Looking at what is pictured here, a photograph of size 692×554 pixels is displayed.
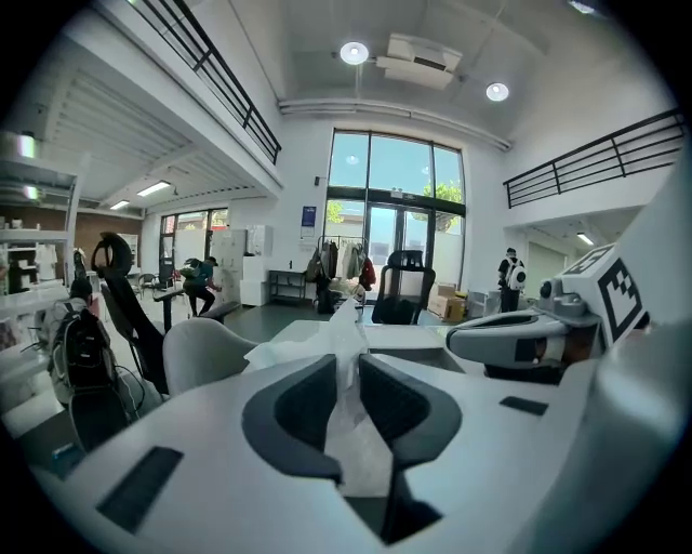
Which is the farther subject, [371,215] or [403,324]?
[371,215]

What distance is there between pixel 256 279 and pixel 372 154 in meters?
3.953

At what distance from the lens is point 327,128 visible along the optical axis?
10.513 feet

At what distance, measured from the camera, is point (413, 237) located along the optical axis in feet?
12.118

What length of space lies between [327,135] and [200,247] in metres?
4.459

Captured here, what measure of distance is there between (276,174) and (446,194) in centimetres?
403.9

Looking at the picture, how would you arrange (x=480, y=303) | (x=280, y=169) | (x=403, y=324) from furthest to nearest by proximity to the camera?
(x=280, y=169)
(x=480, y=303)
(x=403, y=324)

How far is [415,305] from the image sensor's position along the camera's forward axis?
1192mm

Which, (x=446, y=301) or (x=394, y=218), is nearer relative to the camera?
(x=446, y=301)

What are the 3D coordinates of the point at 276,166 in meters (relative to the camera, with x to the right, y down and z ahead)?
(-1.647, -2.619, 3.279)

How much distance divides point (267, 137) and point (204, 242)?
124.50 inches

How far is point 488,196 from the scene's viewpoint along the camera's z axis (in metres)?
3.171

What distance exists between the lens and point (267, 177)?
2712 mm

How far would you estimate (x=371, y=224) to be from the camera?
3680 millimetres

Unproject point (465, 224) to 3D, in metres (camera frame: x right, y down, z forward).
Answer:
(3.061, -1.327, 3.535)

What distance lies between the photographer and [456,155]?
344.3cm

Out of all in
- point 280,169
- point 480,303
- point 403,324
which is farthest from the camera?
point 280,169

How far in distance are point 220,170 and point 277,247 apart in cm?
197.0

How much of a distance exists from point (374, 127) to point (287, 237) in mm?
3527

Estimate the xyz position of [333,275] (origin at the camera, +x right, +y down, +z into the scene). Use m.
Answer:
(-0.245, -0.019, 3.270)

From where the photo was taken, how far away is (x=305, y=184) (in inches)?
131.14

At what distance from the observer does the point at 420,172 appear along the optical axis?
3.500m

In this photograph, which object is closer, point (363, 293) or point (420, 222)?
point (363, 293)
